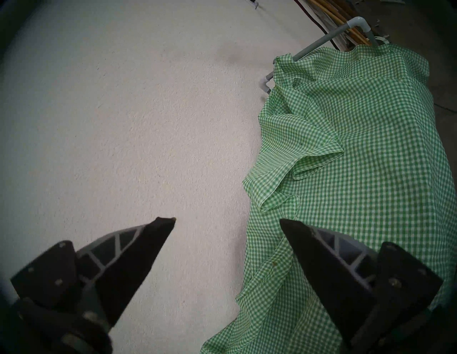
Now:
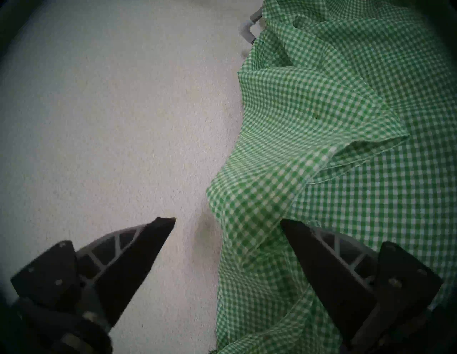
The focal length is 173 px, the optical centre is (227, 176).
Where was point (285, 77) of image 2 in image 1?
[285, 121]
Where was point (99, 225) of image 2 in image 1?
[180, 202]
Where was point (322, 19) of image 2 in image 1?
[311, 80]
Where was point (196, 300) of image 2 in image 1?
[230, 260]
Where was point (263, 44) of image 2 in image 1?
[274, 96]
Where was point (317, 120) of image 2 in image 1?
[301, 145]
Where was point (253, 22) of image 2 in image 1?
[268, 80]
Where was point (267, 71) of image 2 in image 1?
[275, 117]
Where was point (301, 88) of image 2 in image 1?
[293, 128]
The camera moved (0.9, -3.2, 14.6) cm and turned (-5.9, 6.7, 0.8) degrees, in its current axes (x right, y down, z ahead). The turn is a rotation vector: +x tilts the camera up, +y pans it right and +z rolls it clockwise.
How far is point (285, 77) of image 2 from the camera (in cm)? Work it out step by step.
Match in image 1: (285, 121)
Lens distortion: too large to triangulate
Depth by eye ≈ 17.9 cm
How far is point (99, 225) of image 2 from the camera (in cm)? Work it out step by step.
Match in image 1: (180, 202)
Lens distortion: too large to triangulate
Depth by eye ≈ 16.2 cm
